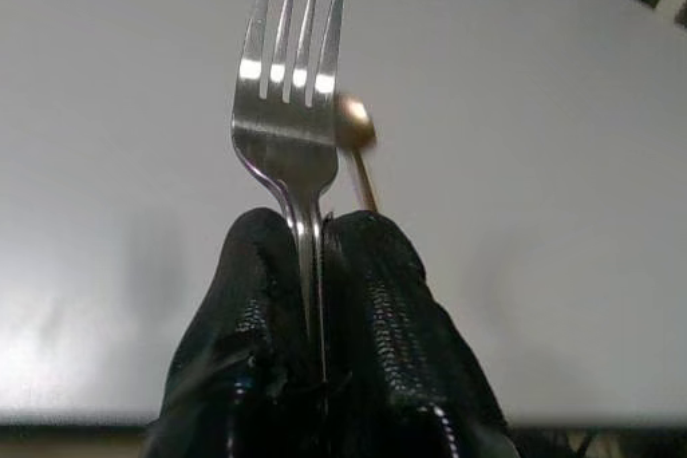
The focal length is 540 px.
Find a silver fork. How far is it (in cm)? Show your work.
Position in the image: (283, 130)
Edges: (241, 160), (336, 164)
Apparent size = sqrt((336 - 241)**2 + (164 - 160)**2) = 95 px
Real size ~ 2.0 cm
Distance = focal length * real size / apparent size = 540 * 2.0 / 95 = 11.4 cm
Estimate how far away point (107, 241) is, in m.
0.271
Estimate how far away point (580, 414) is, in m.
0.239
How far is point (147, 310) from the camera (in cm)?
24.3
